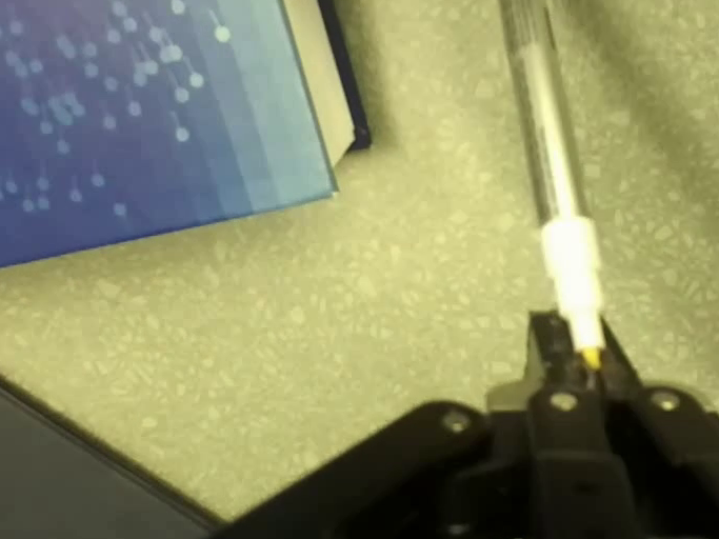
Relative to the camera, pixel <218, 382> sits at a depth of 0.266 m.
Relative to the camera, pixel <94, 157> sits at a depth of 0.208 m.
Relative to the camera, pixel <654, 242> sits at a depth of 0.210 m.
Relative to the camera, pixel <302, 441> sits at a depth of 0.265 m.
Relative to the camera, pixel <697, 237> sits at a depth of 0.207 m.
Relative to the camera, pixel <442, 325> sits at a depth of 0.236 m.
